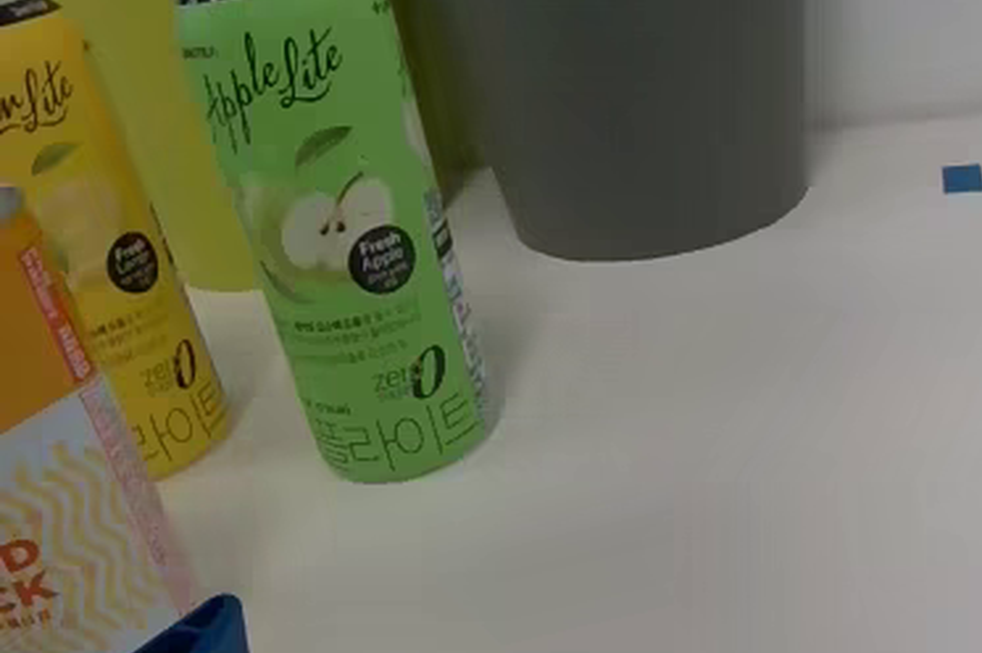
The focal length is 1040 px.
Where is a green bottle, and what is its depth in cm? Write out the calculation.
Pixel: (343, 225)
Opposite edges: (222, 170), (420, 116)
Size in pixels = √((420 − 222)² + (170 − 116)²) = 205 px
Physical size ≈ 6.0 cm
Distance from the camera = focal length × physical size / size in pixels = 1040 × 6.0 / 205 = 30.4 cm
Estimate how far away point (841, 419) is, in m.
0.335
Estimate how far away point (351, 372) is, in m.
0.326
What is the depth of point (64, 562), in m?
0.243
